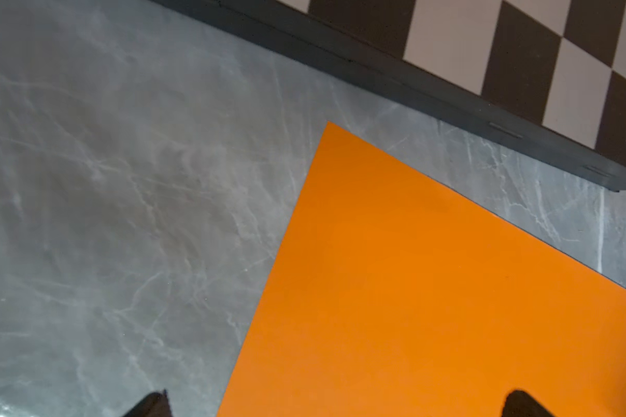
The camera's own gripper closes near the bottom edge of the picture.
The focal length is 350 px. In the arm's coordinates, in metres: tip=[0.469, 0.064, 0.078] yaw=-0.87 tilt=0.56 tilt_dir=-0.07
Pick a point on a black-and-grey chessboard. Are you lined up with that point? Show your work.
Black-and-grey chessboard: at (499, 16)
Going straight down, the gripper lands at: (285, 329)
Gap right in the image: about 0.073 m
Gap up in the image: about 0.116 m
Image right, in the arm's axes = (cos(yaw), sin(yaw)) = (cos(-0.87), sin(-0.87)) = (0.645, -0.764)
Image up, in the arm's axes = (-sin(yaw), cos(yaw)) = (0.764, 0.645)
Move = gap right * image right + gap up * image up = 0.073 * (0.645, -0.764) + 0.116 * (0.764, 0.645) = (0.136, 0.019) m
Goal = tip + move = (0.469, 0.064) + (0.136, 0.019) = (0.605, 0.083) m
Length of the move = sqrt(0.136^2 + 0.019^2) = 0.137 m
Lined up (within 0.02 m)? 0.137 >= 0.02, so no
